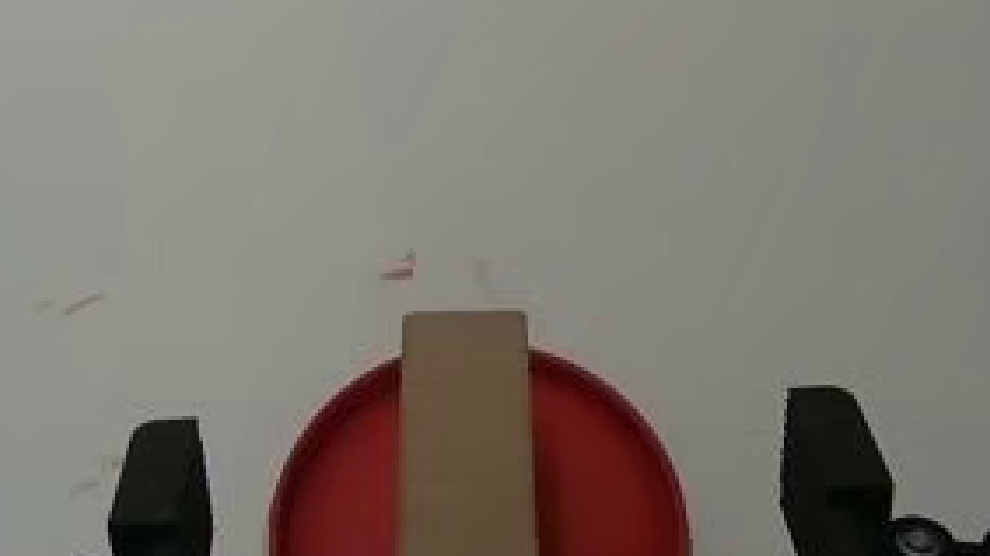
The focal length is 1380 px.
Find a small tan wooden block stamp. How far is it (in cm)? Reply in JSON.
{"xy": [463, 505], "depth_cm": 18.2}
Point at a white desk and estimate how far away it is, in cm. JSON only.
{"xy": [988, 26], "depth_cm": 29.1}
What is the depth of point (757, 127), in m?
0.272
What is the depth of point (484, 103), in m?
0.276
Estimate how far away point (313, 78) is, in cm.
27.9
